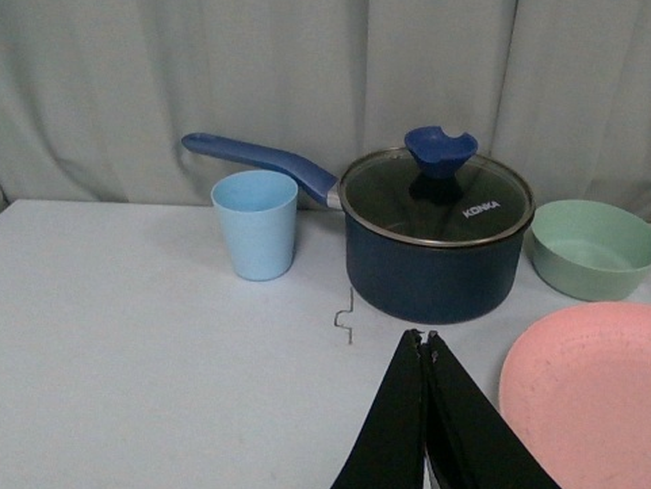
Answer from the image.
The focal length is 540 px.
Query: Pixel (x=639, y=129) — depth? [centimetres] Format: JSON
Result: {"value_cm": 51.2}
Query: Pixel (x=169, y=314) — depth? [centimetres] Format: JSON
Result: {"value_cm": 48.4}
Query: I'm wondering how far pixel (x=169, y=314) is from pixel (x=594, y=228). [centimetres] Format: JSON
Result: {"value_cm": 42.5}
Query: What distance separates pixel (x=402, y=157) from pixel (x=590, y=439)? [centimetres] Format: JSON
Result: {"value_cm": 28.3}
